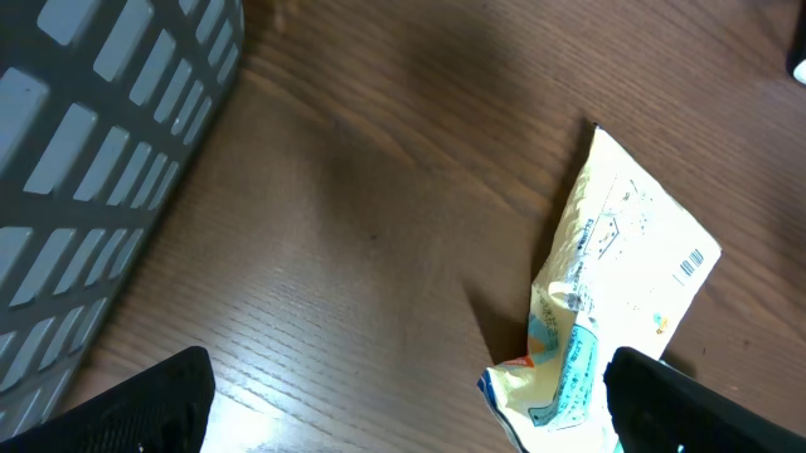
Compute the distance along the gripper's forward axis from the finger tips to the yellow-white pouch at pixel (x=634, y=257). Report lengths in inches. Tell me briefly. About 5.7 inches, forward only.
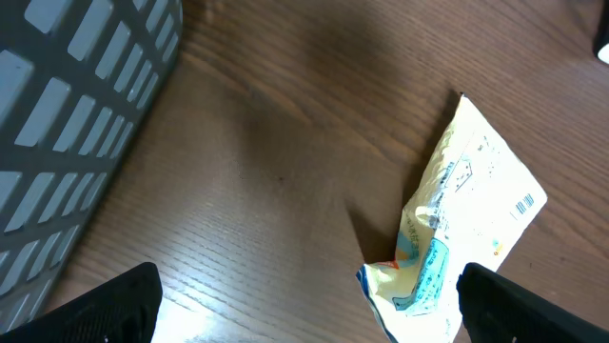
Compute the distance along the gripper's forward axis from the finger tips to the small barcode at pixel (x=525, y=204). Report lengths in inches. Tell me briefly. About 6.1 inches, forward only.
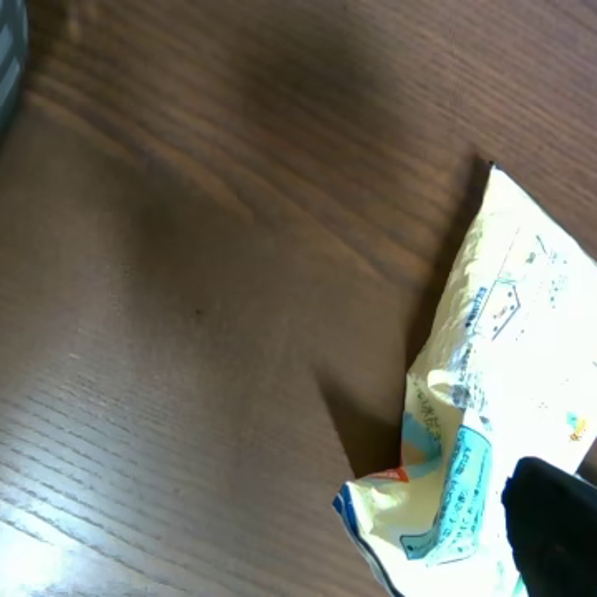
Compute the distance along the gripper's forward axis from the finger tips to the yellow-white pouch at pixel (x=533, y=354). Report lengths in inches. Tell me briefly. About 5.6 inches, forward only.
